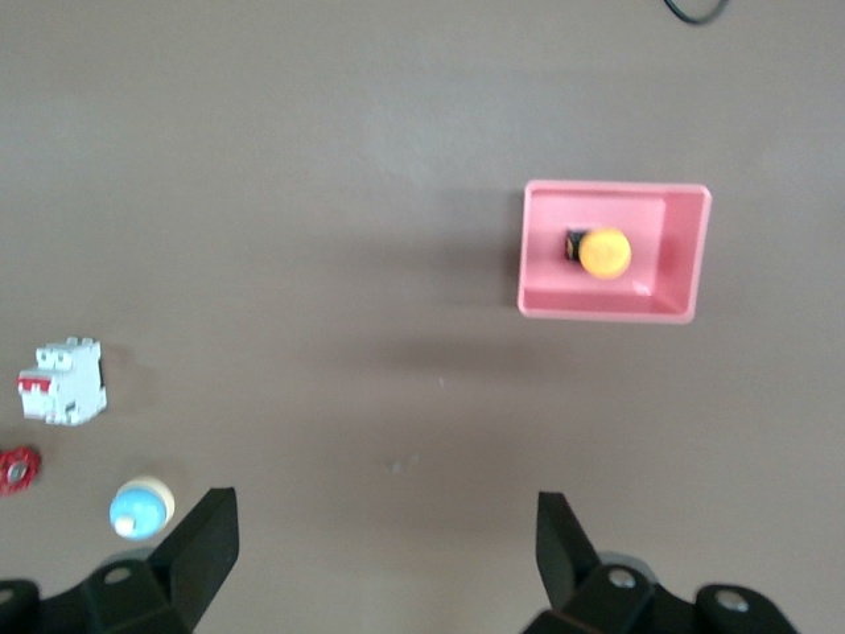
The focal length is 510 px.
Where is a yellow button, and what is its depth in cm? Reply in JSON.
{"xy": [605, 247], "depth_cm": 40.2}
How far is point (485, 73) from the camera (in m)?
0.455
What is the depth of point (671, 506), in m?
0.542
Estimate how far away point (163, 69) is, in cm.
47.2
